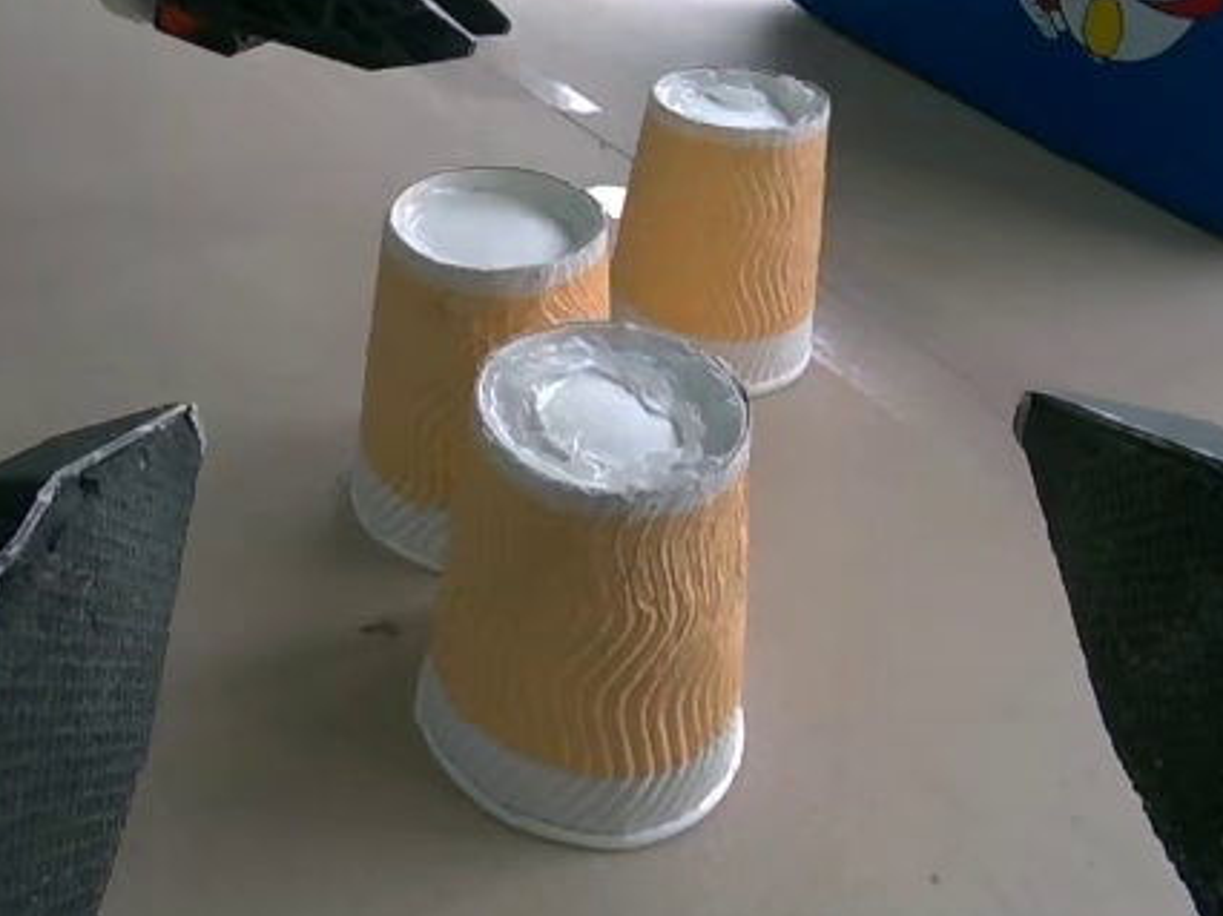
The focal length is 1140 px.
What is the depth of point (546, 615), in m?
0.208
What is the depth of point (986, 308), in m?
0.390
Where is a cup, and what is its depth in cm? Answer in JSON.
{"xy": [581, 684], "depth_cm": 21.1}
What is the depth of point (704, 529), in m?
0.202
